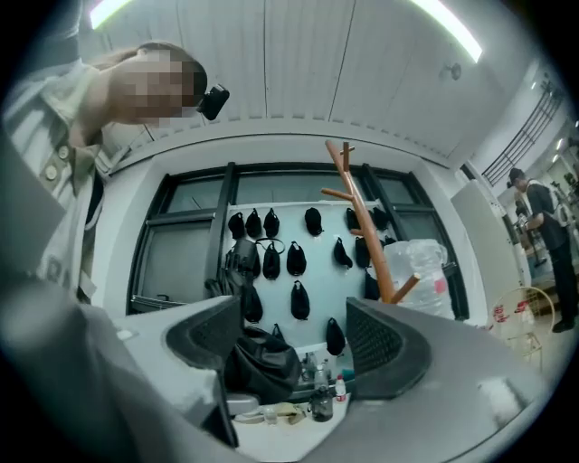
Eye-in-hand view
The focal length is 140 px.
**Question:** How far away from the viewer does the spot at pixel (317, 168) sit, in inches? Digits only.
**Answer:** 61.0

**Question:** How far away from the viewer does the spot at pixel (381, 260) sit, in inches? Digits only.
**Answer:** 10.6

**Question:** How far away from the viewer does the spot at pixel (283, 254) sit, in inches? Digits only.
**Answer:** 42.1

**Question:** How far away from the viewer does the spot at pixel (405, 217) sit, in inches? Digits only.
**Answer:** 50.9

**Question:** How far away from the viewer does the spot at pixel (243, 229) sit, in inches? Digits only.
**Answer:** 44.1

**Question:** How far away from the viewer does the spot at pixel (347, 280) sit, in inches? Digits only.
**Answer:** 39.0

